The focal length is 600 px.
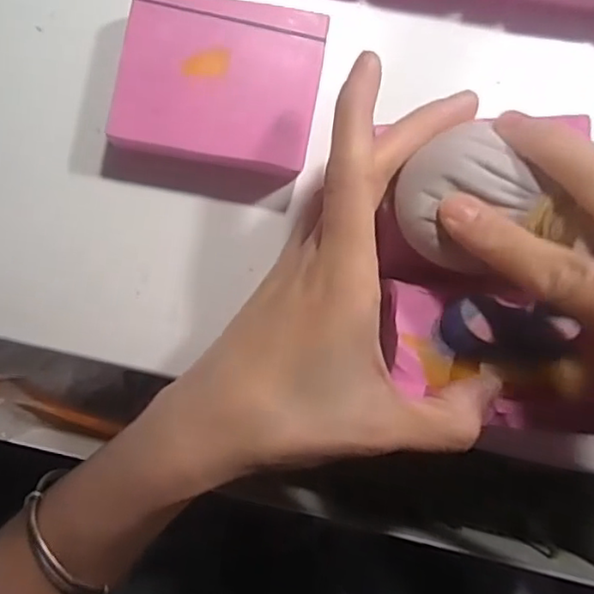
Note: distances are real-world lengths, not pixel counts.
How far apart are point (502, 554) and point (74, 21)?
336mm

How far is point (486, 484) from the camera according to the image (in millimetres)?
363

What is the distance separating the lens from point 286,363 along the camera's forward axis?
20.0 cm

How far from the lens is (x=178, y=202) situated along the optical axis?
0.850 ft

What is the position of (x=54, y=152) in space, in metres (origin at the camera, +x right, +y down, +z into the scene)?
(-0.114, -0.067, 0.254)

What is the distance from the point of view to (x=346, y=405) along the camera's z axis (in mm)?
205

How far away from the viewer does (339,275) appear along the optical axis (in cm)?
20.3

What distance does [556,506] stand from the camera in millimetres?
355

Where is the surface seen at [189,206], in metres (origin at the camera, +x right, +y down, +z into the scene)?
(-0.051, -0.042, 0.260)

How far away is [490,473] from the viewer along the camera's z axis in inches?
14.31

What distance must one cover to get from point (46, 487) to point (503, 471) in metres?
0.243

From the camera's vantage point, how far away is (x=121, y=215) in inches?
10.17

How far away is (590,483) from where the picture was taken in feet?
1.151

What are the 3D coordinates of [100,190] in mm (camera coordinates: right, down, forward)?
(-92, -50, 257)
